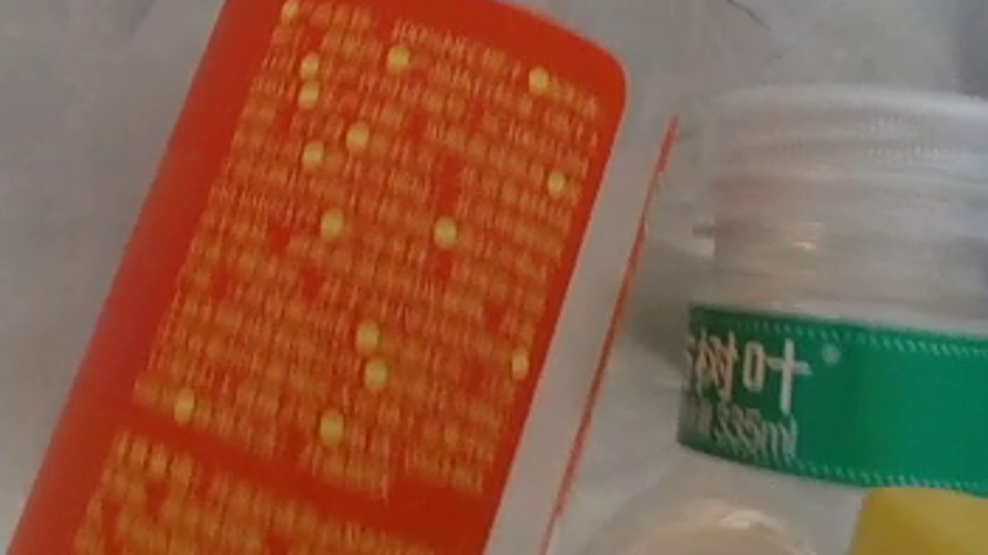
Passing an item from the spot of the green label seen at (862, 407) to the spot of the orange label seen at (263, 508), which image direction does it move: left or right? left
Taking x as the pixel column, increasing rightward, which object would argmin over x return: the orange label seen at (263, 508) or the green label seen at (862, 407)? the orange label
